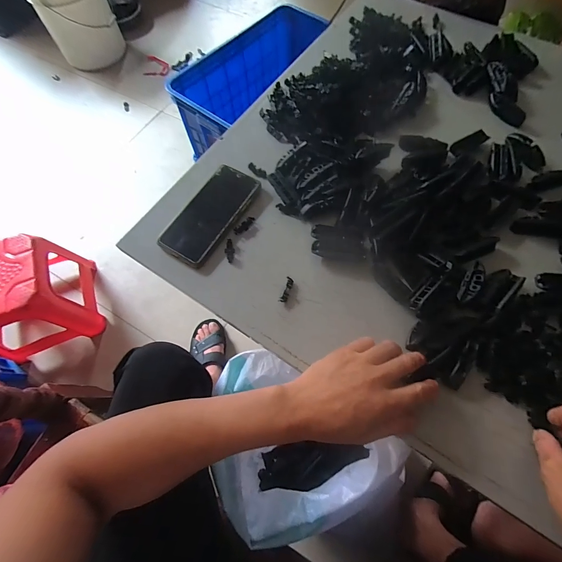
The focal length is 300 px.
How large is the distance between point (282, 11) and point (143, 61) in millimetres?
728

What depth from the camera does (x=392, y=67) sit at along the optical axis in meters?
0.534

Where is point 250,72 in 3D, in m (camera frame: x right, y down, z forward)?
(-0.115, -0.782, 1.121)

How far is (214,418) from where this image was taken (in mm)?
310

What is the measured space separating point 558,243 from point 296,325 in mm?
378

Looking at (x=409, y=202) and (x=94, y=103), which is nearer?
(x=409, y=202)

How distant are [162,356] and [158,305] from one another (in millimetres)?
606

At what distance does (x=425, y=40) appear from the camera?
568 millimetres

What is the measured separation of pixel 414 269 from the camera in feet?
1.272

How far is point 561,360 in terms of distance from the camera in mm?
357

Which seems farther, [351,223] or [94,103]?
[94,103]

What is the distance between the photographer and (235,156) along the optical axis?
1.597 feet

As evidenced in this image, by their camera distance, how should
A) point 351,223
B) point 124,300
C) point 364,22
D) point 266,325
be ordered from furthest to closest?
point 124,300 → point 364,22 → point 351,223 → point 266,325

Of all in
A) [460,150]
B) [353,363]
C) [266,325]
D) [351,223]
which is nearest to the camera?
[353,363]

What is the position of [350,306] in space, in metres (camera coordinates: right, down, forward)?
(0.091, 0.033, 0.399)

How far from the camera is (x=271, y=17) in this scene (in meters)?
1.061

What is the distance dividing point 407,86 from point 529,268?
348 mm

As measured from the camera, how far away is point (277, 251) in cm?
42.4

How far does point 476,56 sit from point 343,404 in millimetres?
658

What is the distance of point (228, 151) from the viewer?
493 millimetres

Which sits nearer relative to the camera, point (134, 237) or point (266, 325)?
point (266, 325)

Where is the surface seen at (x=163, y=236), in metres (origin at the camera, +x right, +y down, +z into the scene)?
(-0.165, -0.064, 0.428)

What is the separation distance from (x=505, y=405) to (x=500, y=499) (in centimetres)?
9.4
